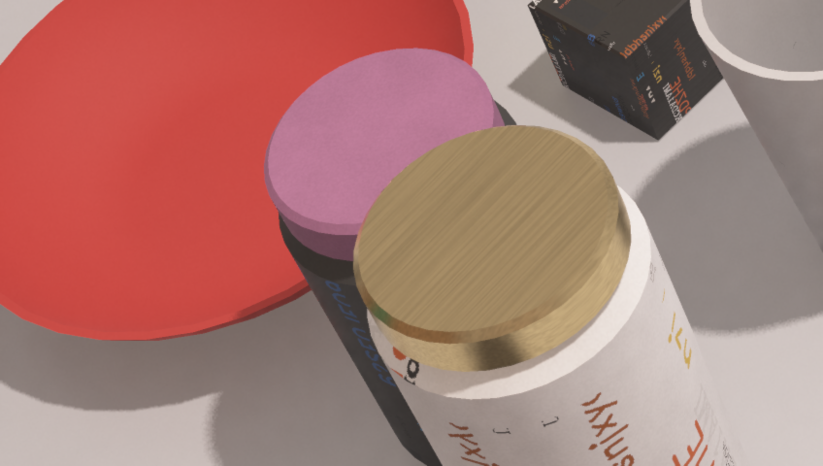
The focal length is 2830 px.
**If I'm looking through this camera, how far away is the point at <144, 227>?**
The z-distance from the camera to the point at <144, 227> is 92 cm.

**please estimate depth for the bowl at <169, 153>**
Measured from the camera, the bowl at <169, 153> is 93 cm away.

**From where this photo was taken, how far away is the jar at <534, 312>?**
From the viewpoint of this photo, the jar at <534, 312> is 65 cm away.

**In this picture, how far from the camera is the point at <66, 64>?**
The point at <66, 64> sits 95 cm from the camera.

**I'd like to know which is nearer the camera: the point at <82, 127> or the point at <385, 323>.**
Looking at the point at <82, 127> and the point at <385, 323>, the camera sits closer to the point at <385, 323>.

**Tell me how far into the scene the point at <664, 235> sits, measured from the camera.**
Seen from the camera, the point at <664, 235> lies at a depth of 85 cm.

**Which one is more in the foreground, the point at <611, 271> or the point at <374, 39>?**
Of the point at <611, 271> and the point at <374, 39>, nearest the camera position is the point at <611, 271>.

